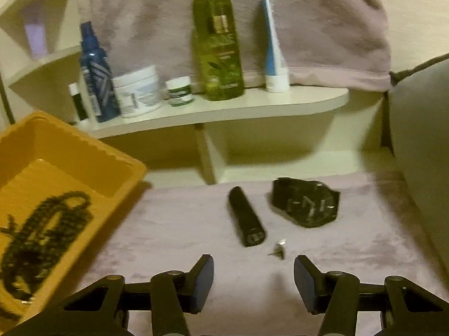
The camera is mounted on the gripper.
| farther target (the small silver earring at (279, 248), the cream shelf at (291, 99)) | the cream shelf |
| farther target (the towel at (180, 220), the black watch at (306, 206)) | the towel |
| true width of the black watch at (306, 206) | 0.044 m |
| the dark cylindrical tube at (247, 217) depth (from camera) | 0.253 m |
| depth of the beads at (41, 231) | 0.252 m |
